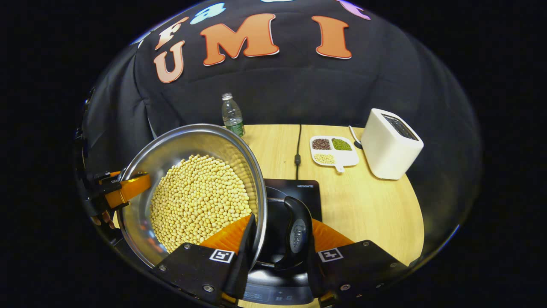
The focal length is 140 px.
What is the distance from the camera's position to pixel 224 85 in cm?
52.9

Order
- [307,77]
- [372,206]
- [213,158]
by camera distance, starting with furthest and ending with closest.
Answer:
1. [307,77]
2. [372,206]
3. [213,158]

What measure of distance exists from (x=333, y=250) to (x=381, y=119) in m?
0.432

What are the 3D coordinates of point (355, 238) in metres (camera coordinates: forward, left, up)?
(0.240, -0.192, -0.187)

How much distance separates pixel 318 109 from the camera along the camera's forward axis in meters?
0.574

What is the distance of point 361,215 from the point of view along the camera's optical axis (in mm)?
280

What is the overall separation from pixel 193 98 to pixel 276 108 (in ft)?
1.506

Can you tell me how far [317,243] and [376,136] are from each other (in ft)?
1.385

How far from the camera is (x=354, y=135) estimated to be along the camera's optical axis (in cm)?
49.6

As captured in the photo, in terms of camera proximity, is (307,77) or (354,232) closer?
(354,232)

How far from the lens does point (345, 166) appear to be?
396 millimetres

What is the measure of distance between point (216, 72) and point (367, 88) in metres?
0.682

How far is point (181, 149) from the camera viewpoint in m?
0.207

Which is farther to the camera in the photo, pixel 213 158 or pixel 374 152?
pixel 374 152

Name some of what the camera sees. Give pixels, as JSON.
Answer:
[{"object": "black induction cooktop", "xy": [295, 191]}]

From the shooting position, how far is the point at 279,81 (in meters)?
0.494

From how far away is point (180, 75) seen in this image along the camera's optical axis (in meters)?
0.461

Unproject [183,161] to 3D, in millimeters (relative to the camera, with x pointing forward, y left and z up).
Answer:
(216, 158, 13)
